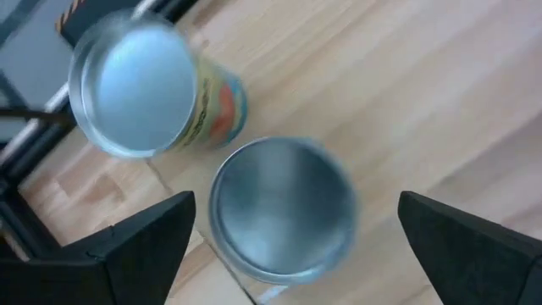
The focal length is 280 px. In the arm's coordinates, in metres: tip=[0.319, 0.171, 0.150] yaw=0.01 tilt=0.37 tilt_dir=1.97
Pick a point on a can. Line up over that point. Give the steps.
Can: at (281, 208)
Going straight down, the gripper lands at: (301, 196)
Gap right in the picture ~ -0.009 m
Gap up in the picture ~ -0.006 m
Picture right, in the arm's axes = (cos(yaw), sin(yaw)) = (cos(0.01), sin(0.01)) = (1.000, 0.010)
Picture up, in the arm's axes = (-sin(yaw), cos(yaw)) = (-0.010, 1.000)
Move = gap right * picture right + gap up * picture up = -0.009 * (1.000, 0.010) + (-0.006) * (-0.010, 1.000) = (-0.009, -0.006) m
Target = tip + move = (0.319, 0.171) + (-0.009, -0.006) = (0.310, 0.165) m
Length of the move = sqrt((-0.009)**2 + (-0.006)**2) = 0.011 m
Lined up before the move (within 0.02 m)? 0.011 < 0.02, so yes
